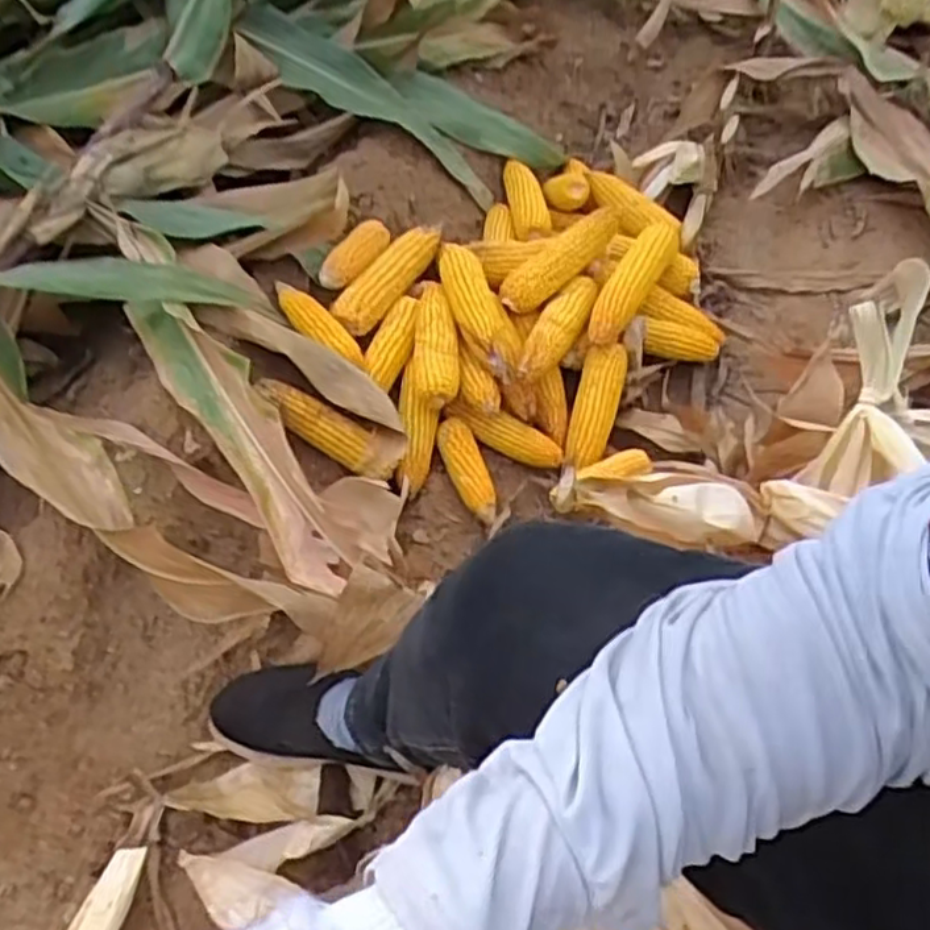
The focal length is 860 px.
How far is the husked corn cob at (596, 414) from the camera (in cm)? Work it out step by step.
Edge pixels: (611, 344), (580, 468)
Actual size: about 16.2 cm
Apparent size = sqrt((611 - 580)^2 + (468 - 344)^2) = 128 px
Depth = focal length * actual size / apparent size = 860 * 16.2 / 128 = 108.8 cm
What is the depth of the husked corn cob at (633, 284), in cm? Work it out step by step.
Edge pixels: (669, 224), (589, 346)
Actual size: about 19.5 cm
Apparent size = sqrt((669 - 589)^2 + (346 - 224)^2) = 146 px
Depth = focal length * actual size / apparent size = 860 * 19.5 / 146 = 114.9 cm
